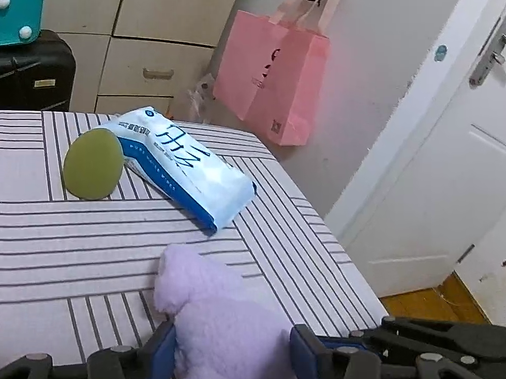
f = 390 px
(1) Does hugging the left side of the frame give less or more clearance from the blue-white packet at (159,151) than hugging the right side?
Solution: Less.
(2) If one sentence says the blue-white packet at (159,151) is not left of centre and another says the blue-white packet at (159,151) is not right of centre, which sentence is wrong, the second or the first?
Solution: The first.
